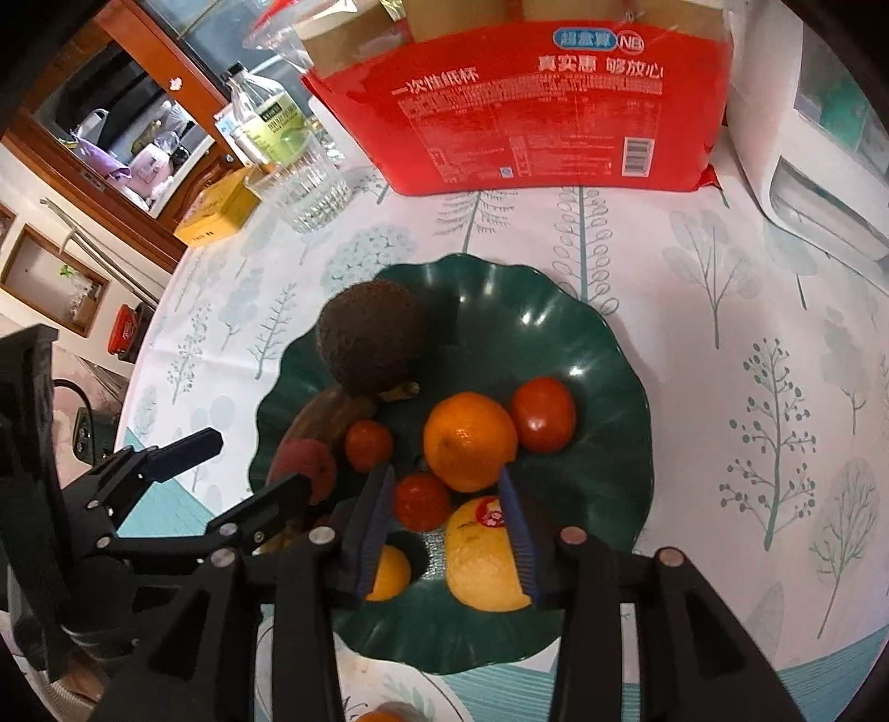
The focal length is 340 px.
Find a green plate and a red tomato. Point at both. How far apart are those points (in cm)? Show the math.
Green plate: at (504, 327), depth ≈ 19.3 cm
Red tomato: at (542, 410), depth ≈ 15.2 cm
Difference in the image plane ≈ 4.6 cm
Depth difference = 19.3 - 15.2 = 4.1 cm
Distance = sqrt(difference in the image plane^2 + depth difference^2) = sqrt(4.6^2 + 4.1^2) = 6.2 cm
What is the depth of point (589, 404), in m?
0.162
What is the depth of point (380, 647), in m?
0.143
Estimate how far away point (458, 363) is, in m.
0.199
